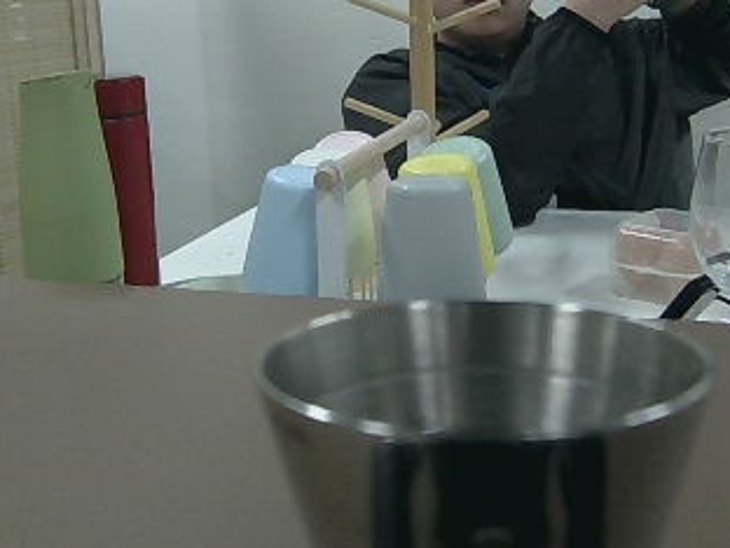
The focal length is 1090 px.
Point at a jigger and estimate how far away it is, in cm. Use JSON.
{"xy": [485, 453], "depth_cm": 9.5}
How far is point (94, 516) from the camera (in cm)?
41.8
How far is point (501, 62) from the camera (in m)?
1.416
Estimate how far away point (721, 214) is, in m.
0.663
